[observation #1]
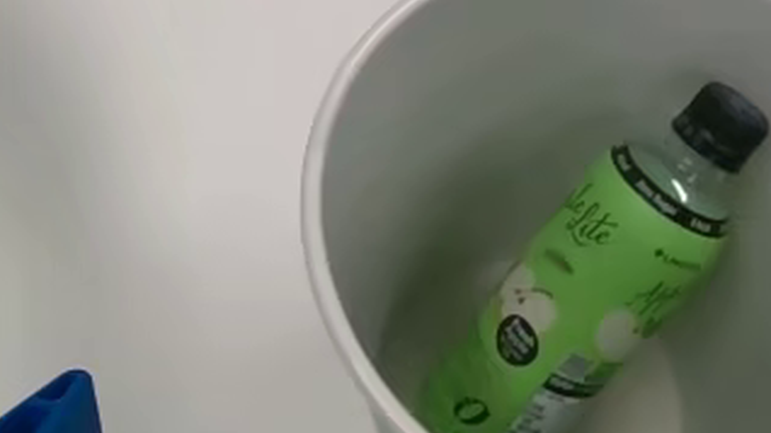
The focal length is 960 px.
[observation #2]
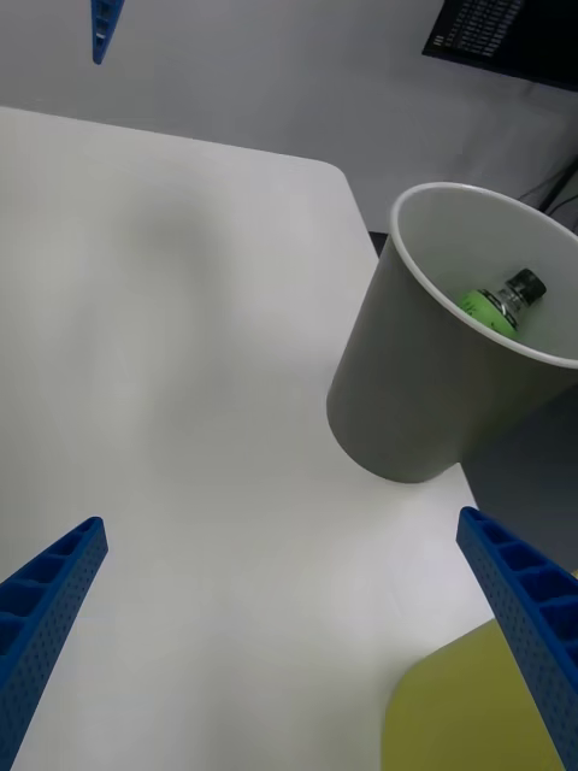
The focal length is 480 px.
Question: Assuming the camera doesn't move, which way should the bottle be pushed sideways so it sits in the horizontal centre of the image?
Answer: left

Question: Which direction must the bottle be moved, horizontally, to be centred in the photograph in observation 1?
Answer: left

